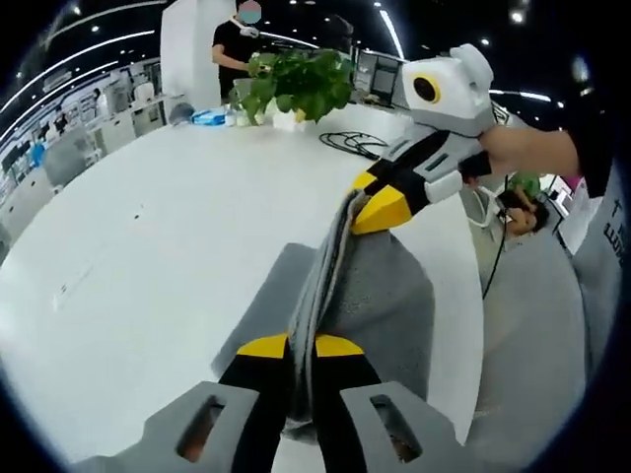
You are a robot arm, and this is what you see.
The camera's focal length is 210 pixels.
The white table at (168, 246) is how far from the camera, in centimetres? I'd estimate 24.8 centimetres.
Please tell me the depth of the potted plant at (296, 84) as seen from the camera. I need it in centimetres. Estimated at 45.7 centimetres.
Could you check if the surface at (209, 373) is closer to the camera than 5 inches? no
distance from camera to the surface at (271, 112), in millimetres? Depth: 602 millimetres.
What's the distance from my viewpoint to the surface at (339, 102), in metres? Depth: 0.503 metres.
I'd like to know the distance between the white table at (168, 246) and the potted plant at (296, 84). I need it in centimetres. They're about 51.3 centimetres apart.
